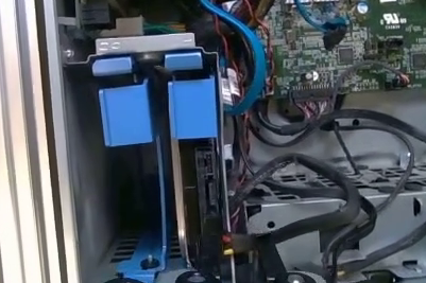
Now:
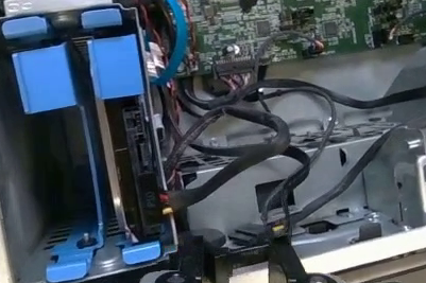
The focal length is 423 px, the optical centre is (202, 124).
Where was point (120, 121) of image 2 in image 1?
[192, 160]
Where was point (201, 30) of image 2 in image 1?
[281, 54]
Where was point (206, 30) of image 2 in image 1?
[286, 54]
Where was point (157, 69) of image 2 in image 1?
[233, 97]
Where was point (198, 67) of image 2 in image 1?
[274, 91]
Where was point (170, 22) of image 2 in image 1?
[250, 54]
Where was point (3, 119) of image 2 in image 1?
[86, 142]
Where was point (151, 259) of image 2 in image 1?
out of view
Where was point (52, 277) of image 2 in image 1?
out of view
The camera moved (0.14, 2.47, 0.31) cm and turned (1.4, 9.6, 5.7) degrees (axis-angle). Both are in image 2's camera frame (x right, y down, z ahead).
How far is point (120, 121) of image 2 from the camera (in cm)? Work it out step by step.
Match in image 1: (192, 160)
Lens distortion: small
With the camera's turn undone = (192, 160) rotated by (-1.4, -9.6, -5.7) degrees = (124, 176)
Shift in y = 176 − 121 = 55 px
Pixels from centre = 176 − 124 = 52 px
Depth = (focal length × move down − pixels from centre × move ahead) / shift = (423 × 2.47 − 52 × 0.31) / 55 = (1044.81 − 16.12) / 55 = 1028.69 / 55 = 18.7 cm
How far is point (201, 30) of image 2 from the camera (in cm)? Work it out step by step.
Match in image 1: (281, 54)
Lens distortion: small
With the camera's turn undone = (281, 54) rotated by (-1.4, -9.6, -5.7) degrees = (203, 62)
Shift in y = 62 − 30 = 32 px
Pixels from centre = 62 − 124 = -62 px
Depth = (focal length × move down − pixels from centre × move ahead) / shift = (423 × 2.47 − (-62) × 0.31) / 32 = (1044.81 − (-19.22)) / 32 = 1064.03 / 32 = 33.3 cm
